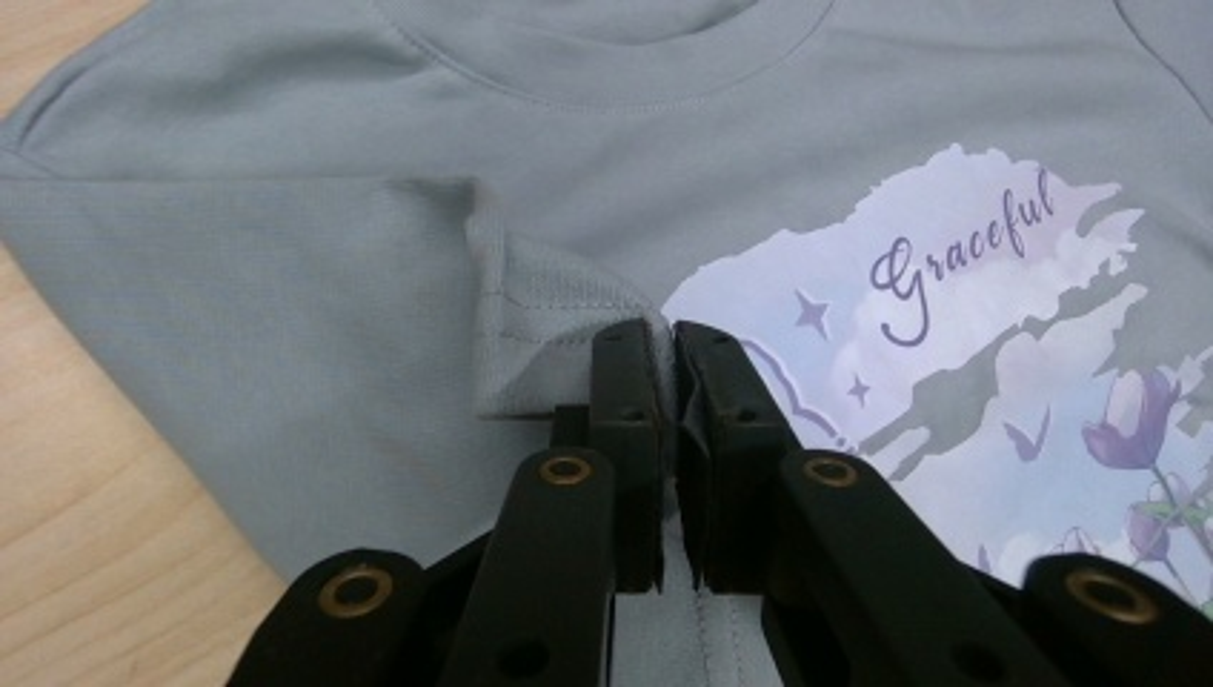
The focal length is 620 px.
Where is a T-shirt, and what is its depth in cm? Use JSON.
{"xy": [347, 196], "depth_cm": 14.6}
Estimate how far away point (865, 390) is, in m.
0.179
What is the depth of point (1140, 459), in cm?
19.8
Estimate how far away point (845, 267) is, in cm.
18.5
